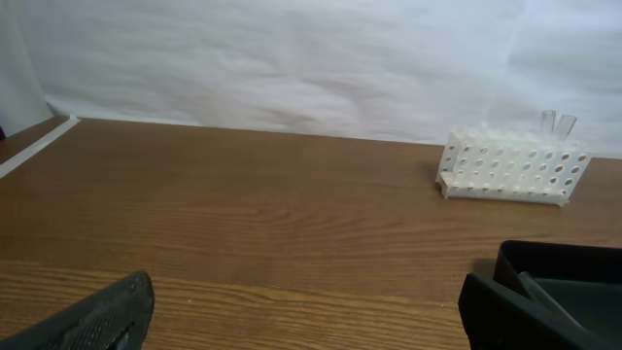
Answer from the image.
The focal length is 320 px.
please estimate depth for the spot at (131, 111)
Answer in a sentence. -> The image puts the spot at (131, 111) at a depth of 65.3cm.
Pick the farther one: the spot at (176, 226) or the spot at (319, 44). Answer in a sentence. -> In terms of distance to the camera, between the spot at (176, 226) and the spot at (319, 44) the larger belongs to the spot at (319, 44).
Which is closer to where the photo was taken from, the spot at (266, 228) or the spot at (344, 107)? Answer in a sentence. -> From the camera's viewpoint, the closer of the spot at (266, 228) and the spot at (344, 107) is the spot at (266, 228).
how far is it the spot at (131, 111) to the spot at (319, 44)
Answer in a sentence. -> The distance from the spot at (131, 111) to the spot at (319, 44) is 41.1cm.
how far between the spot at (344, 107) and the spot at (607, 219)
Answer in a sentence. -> The spot at (344, 107) and the spot at (607, 219) sit about 43.0cm from each other.
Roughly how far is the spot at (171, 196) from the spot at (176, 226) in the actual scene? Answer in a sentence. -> The distance from the spot at (171, 196) to the spot at (176, 226) is 6.7cm.
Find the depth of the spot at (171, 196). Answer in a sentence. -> The spot at (171, 196) is at a depth of 43.4cm.
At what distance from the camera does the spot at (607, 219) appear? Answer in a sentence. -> Looking through the camera, the spot at (607, 219) is about 43.3cm away.
